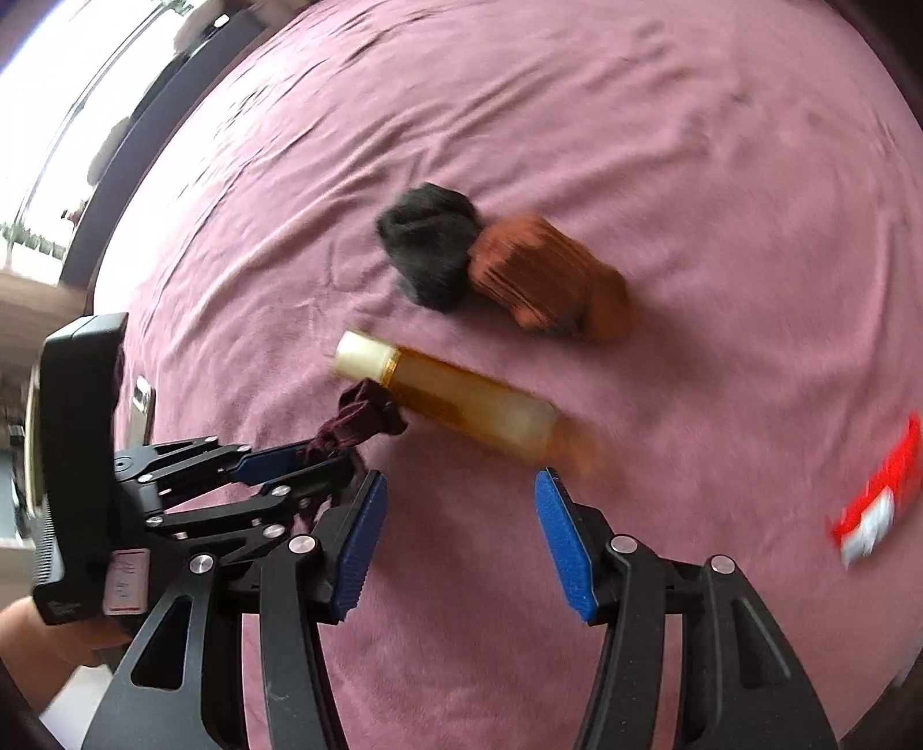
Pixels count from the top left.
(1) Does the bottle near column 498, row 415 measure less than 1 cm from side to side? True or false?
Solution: false
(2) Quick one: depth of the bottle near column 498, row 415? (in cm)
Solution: 15.6 cm from the camera.
